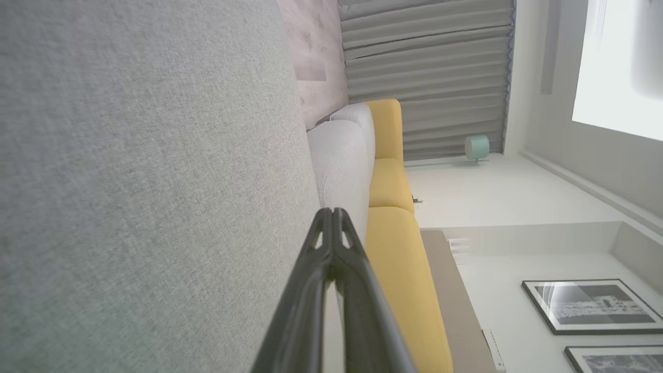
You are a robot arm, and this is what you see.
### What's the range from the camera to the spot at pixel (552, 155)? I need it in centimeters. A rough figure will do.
280 cm

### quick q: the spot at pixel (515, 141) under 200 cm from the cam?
No

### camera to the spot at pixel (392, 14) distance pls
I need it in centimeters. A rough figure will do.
302 cm

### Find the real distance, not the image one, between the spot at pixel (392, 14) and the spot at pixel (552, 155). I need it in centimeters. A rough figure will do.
251 cm

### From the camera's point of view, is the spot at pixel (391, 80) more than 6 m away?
No

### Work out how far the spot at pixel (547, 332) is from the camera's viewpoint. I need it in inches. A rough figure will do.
52 in

